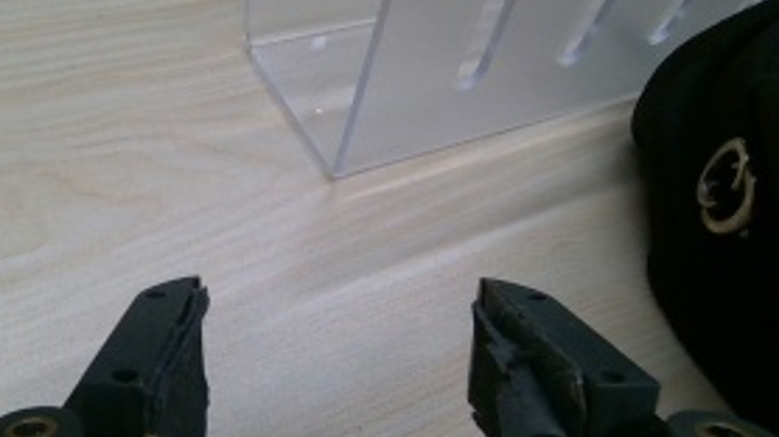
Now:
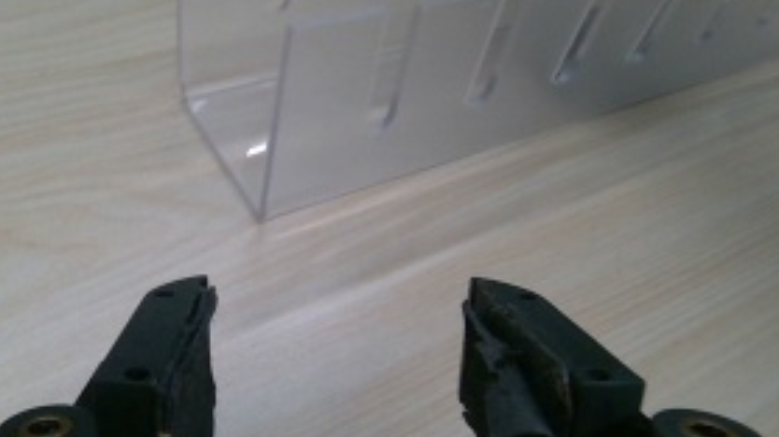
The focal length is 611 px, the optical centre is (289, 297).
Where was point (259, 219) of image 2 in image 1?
[331, 178]
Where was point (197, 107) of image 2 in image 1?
[262, 58]
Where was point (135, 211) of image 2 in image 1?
[201, 164]
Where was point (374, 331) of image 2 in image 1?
[453, 301]
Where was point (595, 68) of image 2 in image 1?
[695, 28]
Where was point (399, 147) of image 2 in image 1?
[483, 105]
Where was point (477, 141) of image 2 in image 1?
[561, 104]
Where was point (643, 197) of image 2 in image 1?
hidden
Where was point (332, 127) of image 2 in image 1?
[421, 79]
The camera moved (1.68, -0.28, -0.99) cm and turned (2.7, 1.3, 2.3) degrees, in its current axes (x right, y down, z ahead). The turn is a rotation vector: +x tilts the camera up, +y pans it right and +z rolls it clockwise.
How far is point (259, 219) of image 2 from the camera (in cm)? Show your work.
Same point in image 1: (331, 178)
Lens distortion: small
Corrected for the turn = (331, 178) rotated by (-2.7, -1.3, -2.3) degrees = (313, 206)
Shift in x = 313 − 259 = 54 px
Pixels from centre = 313 − 289 = 24 px
Depth = (focal length × move right − pixels from centre × move ahead) ÷ shift = (611 × 1.68 − 24 × (-0.99)) ÷ 54 = (1026.48 − (-23.76)) ÷ 54 = 1050.24 ÷ 54 = 19.4 cm
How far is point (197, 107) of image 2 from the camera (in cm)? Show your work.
Same point in image 1: (262, 58)
Lens distortion: small
Corrected for the turn = (262, 58) rotated by (-2.7, -1.3, -2.3) degrees = (240, 92)
Shift in x = 240 − 197 = 43 px
Pixels from centre = 240 − 289 = -49 px
Depth = (focal length × move right − pixels from centre × move ahead) ÷ shift = (611 × 1.68 − (-49) × (-0.99)) ÷ 43 = (1026.48 − 48.51) ÷ 43 = 977.97 ÷ 43 = 22.7 cm
